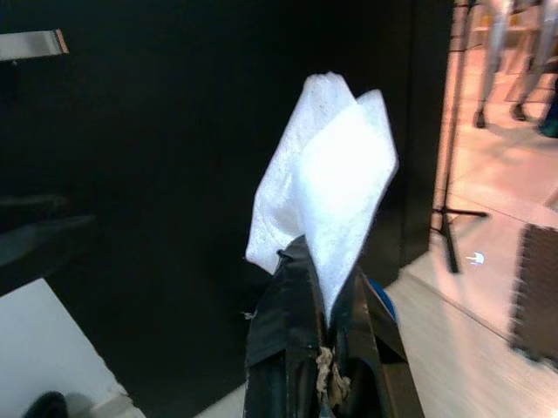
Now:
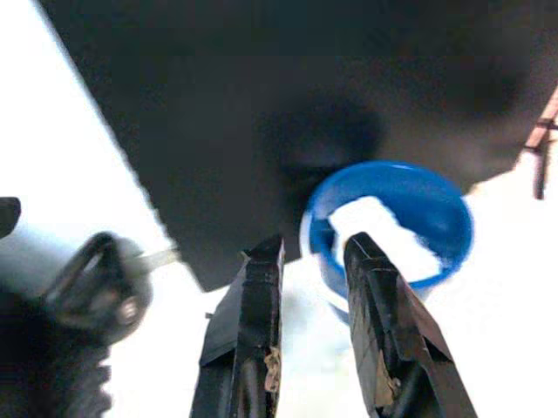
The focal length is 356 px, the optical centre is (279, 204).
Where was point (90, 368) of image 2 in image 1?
out of view
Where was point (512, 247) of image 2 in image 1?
[444, 322]
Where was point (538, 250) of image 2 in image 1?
[465, 319]
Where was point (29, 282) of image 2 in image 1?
out of view
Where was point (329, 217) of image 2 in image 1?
hidden
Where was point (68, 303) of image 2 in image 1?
out of view
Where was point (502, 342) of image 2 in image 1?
out of view
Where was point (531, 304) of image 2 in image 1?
[473, 373]
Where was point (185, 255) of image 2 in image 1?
[138, 400]
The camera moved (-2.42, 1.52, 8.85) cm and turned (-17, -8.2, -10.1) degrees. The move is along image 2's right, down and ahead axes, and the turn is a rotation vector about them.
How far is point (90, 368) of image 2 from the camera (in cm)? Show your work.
Same point in image 1: out of view, so can't triangulate
Depth ≈ 79.6 cm
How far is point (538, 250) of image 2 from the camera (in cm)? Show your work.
Same point in image 1: (465, 319)
Lens distortion: small
Without the rotation = (465, 319) rotated by (17, 8.2, 10.1) degrees = (505, 250)
Disparity in x = 505 - 538 = -33 px
Pixels from centre = 505 - 279 = 226 px
Depth = (focal length * move right - pixels from centre * move ahead) / disparity = (356 * (-2.42) - 226 * 8.85) / (-33) = (-861.52 - 2000.1) / (-33) = -2861.62 / (-33) = 86.7 cm
